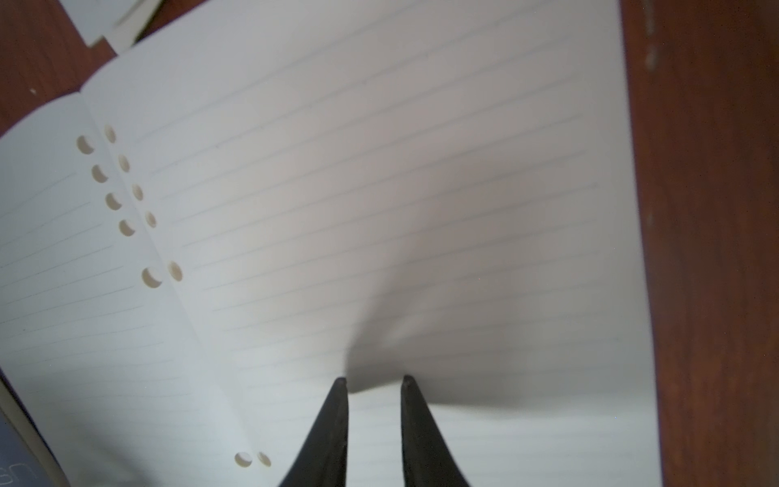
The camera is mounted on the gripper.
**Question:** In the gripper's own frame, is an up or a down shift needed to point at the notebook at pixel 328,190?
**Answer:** Move up.

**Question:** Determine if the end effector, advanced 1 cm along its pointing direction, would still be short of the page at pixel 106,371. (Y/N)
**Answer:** Y.

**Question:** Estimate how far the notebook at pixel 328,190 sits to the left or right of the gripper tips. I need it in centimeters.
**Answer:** Around 1.6 cm to the left.

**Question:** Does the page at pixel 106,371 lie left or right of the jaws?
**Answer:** Left, no doubt.

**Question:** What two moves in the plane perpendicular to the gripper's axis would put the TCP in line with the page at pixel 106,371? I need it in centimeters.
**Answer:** Move 13.0 cm to the left and 2.1 cm down.

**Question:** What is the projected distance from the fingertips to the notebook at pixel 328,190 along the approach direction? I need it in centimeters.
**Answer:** Roughly 1.8 cm.

